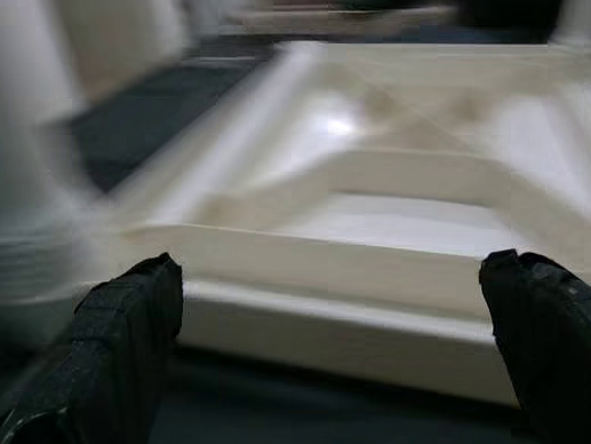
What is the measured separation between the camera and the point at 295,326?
0.19m

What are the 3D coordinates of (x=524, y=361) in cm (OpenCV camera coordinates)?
(4.2, 2.6, 8.5)

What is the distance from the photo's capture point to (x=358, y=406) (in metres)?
0.19

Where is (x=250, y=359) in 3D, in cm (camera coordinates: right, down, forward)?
(-2.0, 6.2, 20.7)

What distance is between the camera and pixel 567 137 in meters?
0.32

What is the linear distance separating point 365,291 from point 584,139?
0.688ft

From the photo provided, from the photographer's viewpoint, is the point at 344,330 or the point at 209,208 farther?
the point at 209,208

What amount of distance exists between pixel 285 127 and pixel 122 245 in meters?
0.19

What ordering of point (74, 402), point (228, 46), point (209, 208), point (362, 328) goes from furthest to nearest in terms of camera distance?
point (228, 46)
point (209, 208)
point (362, 328)
point (74, 402)

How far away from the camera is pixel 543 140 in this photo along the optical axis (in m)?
0.32

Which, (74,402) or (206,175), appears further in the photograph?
(206,175)

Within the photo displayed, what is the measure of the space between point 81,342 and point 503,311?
0.08m

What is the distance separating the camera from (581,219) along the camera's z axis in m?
0.23

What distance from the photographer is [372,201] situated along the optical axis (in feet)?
0.95

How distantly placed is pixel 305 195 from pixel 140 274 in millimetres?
208

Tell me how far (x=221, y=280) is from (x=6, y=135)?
11.0cm

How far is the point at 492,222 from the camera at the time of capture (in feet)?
0.86

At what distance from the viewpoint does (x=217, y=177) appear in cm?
28.3

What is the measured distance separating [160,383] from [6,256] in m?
0.15

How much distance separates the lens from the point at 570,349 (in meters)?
0.07

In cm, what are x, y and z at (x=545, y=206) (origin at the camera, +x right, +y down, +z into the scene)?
(13.3, -0.8, 24.6)

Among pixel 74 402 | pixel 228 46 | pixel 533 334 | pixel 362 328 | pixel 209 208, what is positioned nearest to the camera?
pixel 74 402

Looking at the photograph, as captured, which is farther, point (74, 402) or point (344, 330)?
point (344, 330)
